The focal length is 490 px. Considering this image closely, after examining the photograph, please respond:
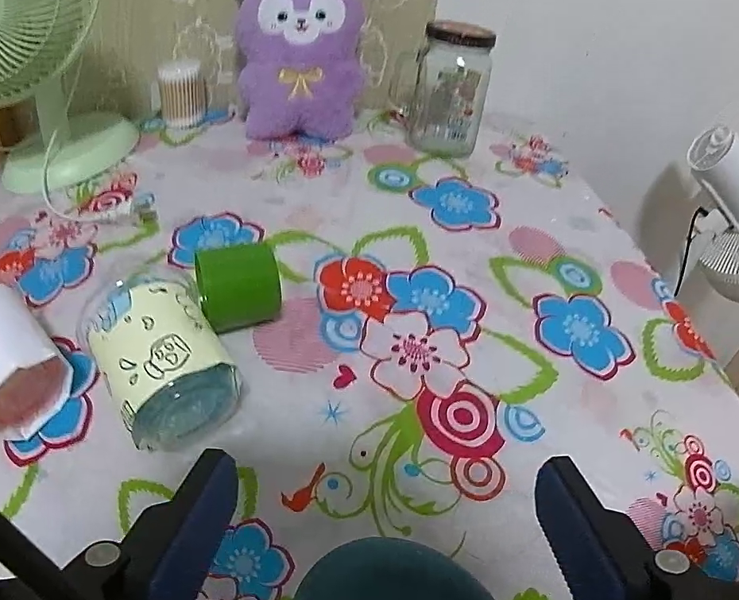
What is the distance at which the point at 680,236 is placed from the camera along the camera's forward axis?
0.847 m

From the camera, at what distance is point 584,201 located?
1.588ft

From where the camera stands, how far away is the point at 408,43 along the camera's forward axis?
55.9 cm

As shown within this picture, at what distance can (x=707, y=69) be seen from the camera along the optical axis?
60.1 centimetres

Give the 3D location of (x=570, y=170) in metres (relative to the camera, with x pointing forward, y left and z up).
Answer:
(0.537, -0.239, 0.158)

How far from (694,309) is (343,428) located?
1.087 meters

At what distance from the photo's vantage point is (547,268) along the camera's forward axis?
38.6 centimetres

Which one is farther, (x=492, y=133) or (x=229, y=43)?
(x=492, y=133)

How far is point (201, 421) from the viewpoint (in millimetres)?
240

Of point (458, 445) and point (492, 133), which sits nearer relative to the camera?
point (458, 445)

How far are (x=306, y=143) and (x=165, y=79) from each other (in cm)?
19.0

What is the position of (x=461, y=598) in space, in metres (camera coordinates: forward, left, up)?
(0.102, -0.022, -0.072)

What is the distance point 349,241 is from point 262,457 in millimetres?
197

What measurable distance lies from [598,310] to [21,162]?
600 millimetres

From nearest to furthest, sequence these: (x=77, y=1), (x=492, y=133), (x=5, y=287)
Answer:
(x=5, y=287), (x=77, y=1), (x=492, y=133)

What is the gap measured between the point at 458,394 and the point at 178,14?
53.1 centimetres

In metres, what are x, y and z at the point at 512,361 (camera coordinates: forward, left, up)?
(0.308, -0.093, -0.039)

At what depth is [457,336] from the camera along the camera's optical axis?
32.0cm

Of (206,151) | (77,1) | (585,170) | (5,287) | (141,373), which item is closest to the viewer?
(141,373)

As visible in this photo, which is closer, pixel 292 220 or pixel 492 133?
pixel 292 220

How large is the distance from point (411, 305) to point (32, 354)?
242 millimetres

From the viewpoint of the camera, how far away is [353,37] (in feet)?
1.570

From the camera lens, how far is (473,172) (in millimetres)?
496
